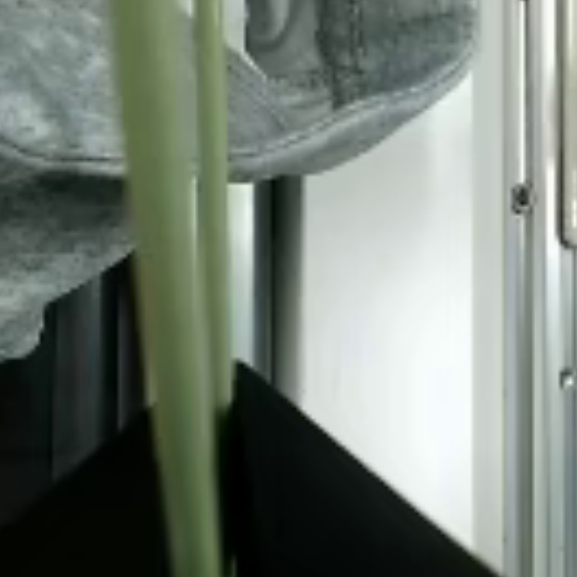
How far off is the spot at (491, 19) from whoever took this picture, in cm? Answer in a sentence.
Measured from the camera, the spot at (491, 19) is 33.2cm away.
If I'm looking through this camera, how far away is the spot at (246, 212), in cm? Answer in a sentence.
The spot at (246, 212) is at a depth of 29.5cm.
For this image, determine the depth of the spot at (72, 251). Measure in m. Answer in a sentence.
Seen from the camera, the spot at (72, 251) lies at a depth of 0.241m.
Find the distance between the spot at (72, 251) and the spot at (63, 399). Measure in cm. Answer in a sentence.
The real-world distance between the spot at (72, 251) and the spot at (63, 399) is approximately 5.0cm.
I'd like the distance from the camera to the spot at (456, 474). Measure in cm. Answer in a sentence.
Measured from the camera, the spot at (456, 474) is 33.0cm away.
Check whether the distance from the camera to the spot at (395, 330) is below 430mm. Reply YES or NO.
YES
